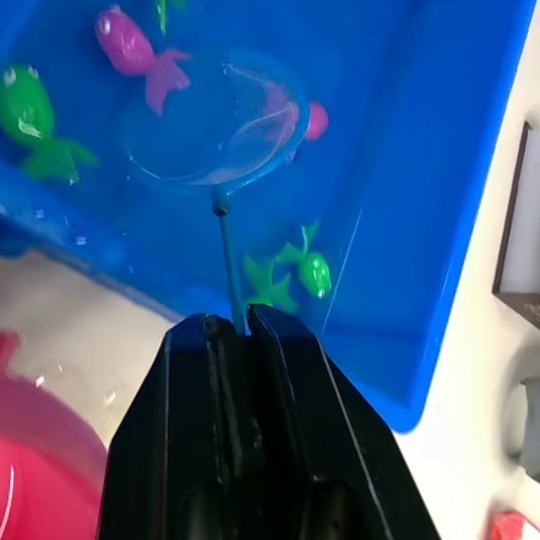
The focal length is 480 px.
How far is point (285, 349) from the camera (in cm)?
7.1
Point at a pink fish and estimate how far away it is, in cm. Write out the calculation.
Pixel: (124, 42)
Edge pixels: (101, 13), (177, 89)
Size in the image = √((177 - 101)² + (89 - 13)²) = 107 px
Physical size ≈ 3.8 cm
Distance from the camera = focal length · physical size / size in the image = 480 · 3.8 / 107 = 17.0 cm
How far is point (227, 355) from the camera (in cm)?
7.4
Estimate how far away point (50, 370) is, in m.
0.181
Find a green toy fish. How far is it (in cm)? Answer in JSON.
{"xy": [26, 115], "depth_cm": 15.2}
